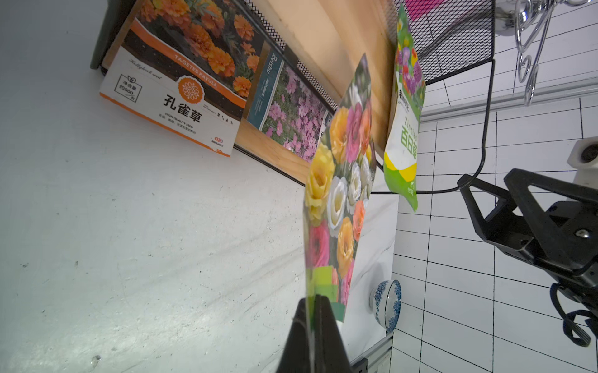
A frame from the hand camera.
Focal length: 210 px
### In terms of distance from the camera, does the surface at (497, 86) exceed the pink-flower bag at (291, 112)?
yep

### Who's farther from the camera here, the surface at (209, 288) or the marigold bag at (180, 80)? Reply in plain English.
Looks like the surface at (209, 288).

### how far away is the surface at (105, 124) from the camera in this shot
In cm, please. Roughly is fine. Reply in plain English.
Maybe 18 cm.

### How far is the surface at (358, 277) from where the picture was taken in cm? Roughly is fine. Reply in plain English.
Looks like 55 cm.

